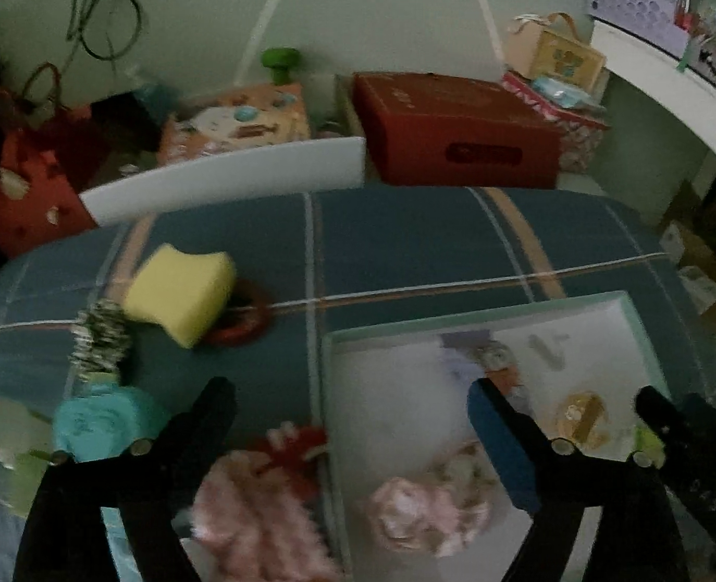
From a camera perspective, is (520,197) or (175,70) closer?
(520,197)

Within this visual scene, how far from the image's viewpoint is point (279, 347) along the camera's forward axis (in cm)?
23.7

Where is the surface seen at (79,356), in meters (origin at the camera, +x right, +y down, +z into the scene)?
(-0.231, 0.054, 0.188)

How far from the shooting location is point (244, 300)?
0.247 metres

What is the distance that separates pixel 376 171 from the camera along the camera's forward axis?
1.554 ft

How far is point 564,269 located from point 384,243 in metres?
0.197

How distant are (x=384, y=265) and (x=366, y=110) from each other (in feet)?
1.104

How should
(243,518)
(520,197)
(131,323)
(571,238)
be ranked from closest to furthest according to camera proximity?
(243,518), (131,323), (571,238), (520,197)

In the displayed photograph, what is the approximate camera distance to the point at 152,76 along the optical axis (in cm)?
42.8

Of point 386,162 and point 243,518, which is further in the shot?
point 386,162

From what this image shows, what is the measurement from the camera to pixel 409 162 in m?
0.429

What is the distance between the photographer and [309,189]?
0.390 meters

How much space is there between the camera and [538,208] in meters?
0.352

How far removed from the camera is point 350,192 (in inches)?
13.79

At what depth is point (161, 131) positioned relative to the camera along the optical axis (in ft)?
1.559

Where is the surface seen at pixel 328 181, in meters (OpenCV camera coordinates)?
(-0.037, -0.138, 0.389)

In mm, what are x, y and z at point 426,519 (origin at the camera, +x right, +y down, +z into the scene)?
(40, 131, 148)

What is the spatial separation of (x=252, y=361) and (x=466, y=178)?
40.6cm

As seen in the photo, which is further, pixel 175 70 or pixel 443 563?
pixel 175 70

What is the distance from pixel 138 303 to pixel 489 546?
320mm

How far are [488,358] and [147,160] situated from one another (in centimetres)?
50.5

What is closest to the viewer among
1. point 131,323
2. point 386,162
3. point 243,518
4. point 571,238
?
point 243,518

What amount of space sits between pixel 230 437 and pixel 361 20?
2.210 ft
